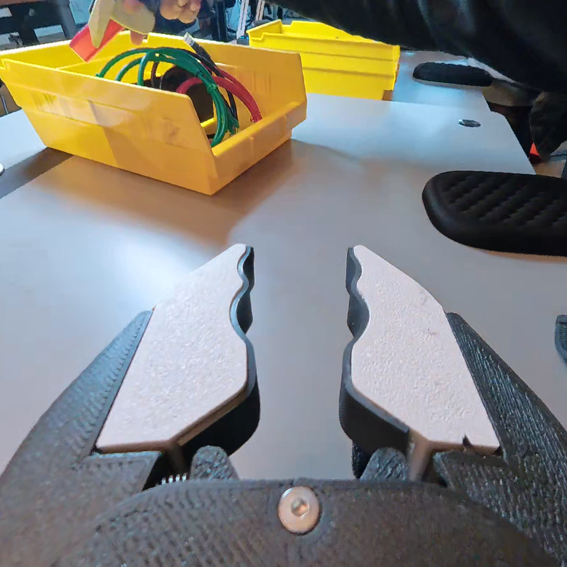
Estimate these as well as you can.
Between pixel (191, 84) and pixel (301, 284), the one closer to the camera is pixel (301, 284).
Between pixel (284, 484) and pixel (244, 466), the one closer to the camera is pixel (284, 484).
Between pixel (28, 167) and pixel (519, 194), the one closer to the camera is pixel (519, 194).
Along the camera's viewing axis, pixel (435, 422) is 65 mm out.
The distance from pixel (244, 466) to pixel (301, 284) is 136 mm.
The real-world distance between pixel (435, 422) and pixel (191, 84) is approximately 475 mm.
